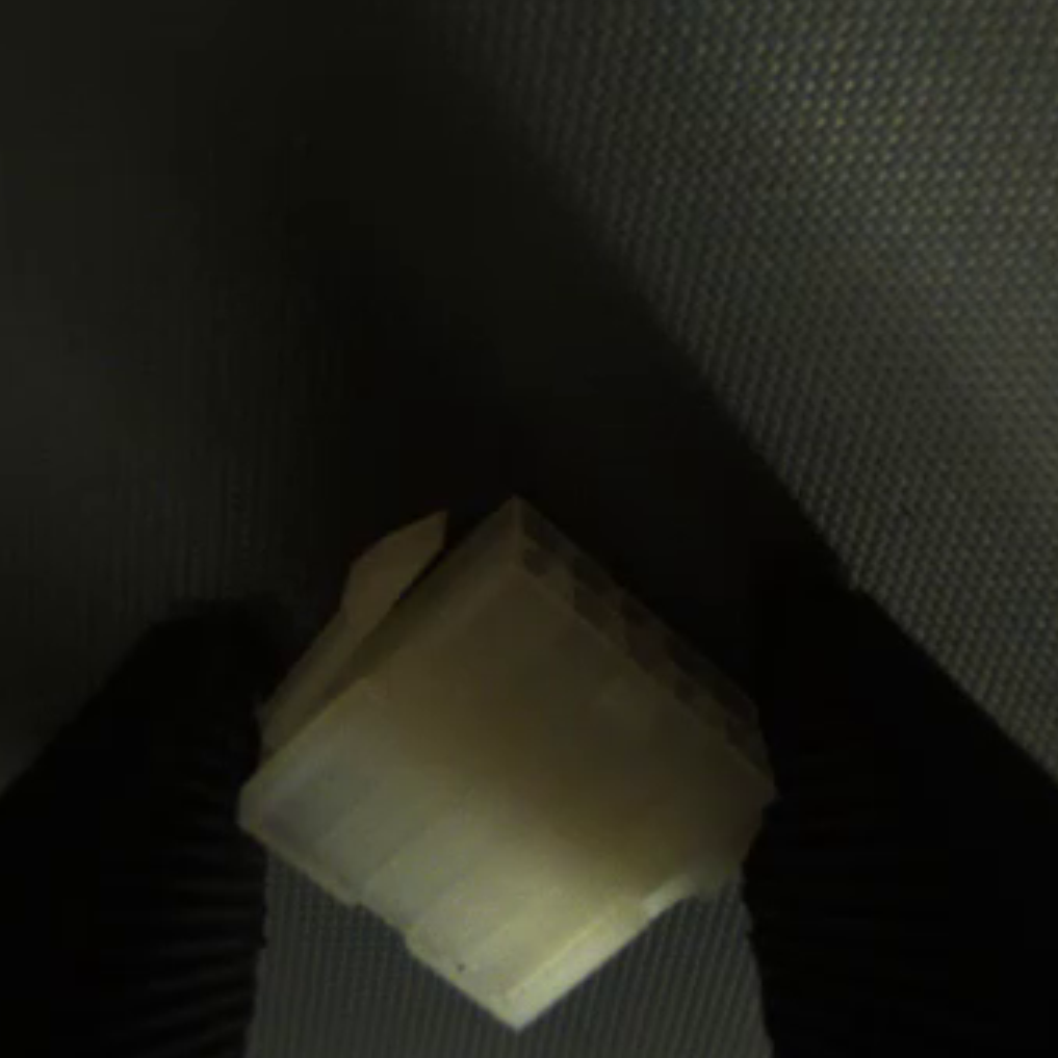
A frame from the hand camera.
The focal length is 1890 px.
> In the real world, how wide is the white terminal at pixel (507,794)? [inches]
roughly 1.1 in
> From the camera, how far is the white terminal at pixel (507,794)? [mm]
Close to 117 mm.
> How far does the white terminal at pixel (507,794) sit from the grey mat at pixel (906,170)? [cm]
My estimate is 4.6 cm.
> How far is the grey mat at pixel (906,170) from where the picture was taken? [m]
I'd say 0.118 m.
